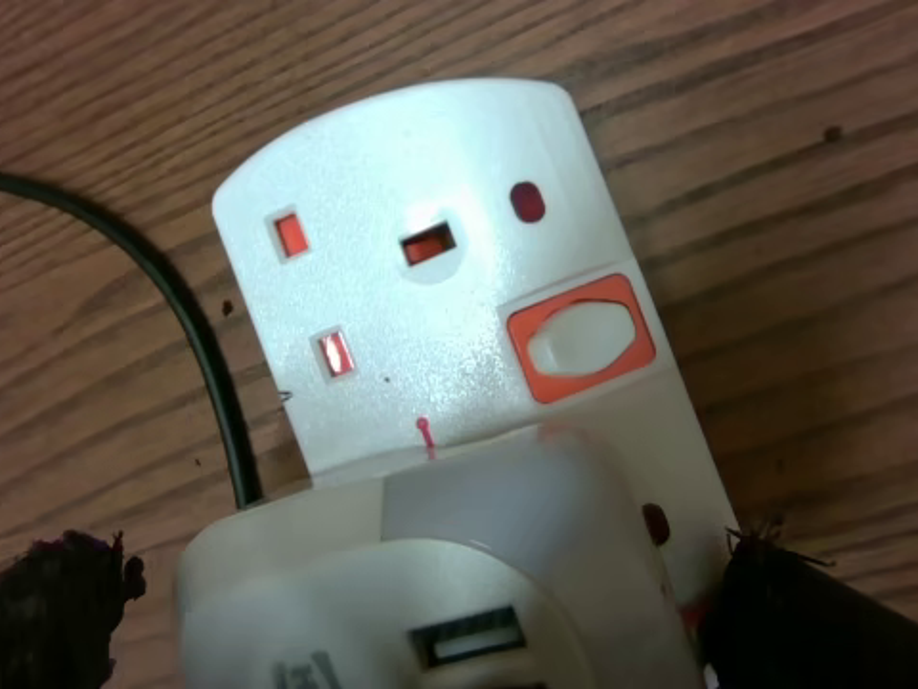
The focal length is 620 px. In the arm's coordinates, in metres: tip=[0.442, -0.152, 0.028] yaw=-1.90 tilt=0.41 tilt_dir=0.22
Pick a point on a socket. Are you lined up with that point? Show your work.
Socket: pixel (391, 211)
Spot straight below the gripper: (423, 569)
Gap right in the picture ≈ -0.008 m
Gap up in the picture ≈ 0.055 m
Picture right, in the arm's axes = (cos(yaw), sin(yaw)) = (cos(-1.90), sin(-1.90)) = (-0.323, -0.946)
Picture up, in the arm's axes = (-sin(yaw), cos(yaw)) = (0.946, -0.323)
Move = gap right · picture right + gap up · picture up = -0.008 · (-0.323, -0.946) + 0.055 · (0.946, -0.323) = (0.055, -0.010) m
Target = tip + move = (0.442, -0.152) + (0.055, -0.010) = (0.497, -0.162) m
Distance to move = √(0.055² + (-0.010)²) = 0.056 m
Lined up (within 0.02 m)? 0.056 ≥ 0.02, so no
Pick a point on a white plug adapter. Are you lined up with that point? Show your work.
White plug adapter: pixel (450, 573)
Spot straight below the gripper: (423, 569)
Gap right in the picture ≈ 0.008 m
Gap up in the picture ≈ 0.011 m
Picture right, in the arm's axes = (cos(yaw), sin(yaw)) = (cos(-1.90), sin(-1.90)) = (-0.323, -0.946)
Picture up, in the arm's axes = (-sin(yaw), cos(yaw)) = (0.946, -0.323)
Move = gap right · picture right + gap up · picture up = 0.008 · (-0.323, -0.946) + 0.011 · (0.946, -0.323) = (0.008, -0.011) m
Target = tip + move = (0.442, -0.152) + (0.008, -0.011) = (0.450, -0.163) m
Distance to move = √(0.008² + (-0.011)²) = 0.014 m
Lined up (within 0.02 m)? 0.014 < 0.02, so yes
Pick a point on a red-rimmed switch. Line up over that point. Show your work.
Red-rimmed switch: pixel (586, 343)
Spot straight below the gripper: (423, 569)
Gap right in the picture ≈ 0.023 m
Gap up in the picture ≈ 0.034 m
Picture right, in the arm's axes = (cos(yaw), sin(yaw)) = (cos(-1.90), sin(-1.90)) = (-0.323, -0.946)
Picture up, in the arm's axes = (-sin(yaw), cos(yaw)) = (0.946, -0.323)
Move = gap right · picture right + gap up · picture up = 0.023 · (-0.323, -0.946) + 0.034 · (0.946, -0.323) = (0.025, -0.033) m
Target = tip + move = (0.442, -0.152) + (0.025, -0.033) = (0.467, -0.185) m
Distance to move = √(0.025² + (-0.033)²) = 0.041 m
Lined up to begin with (within 0.02 m)? 0.041 ≥ 0.02, so no
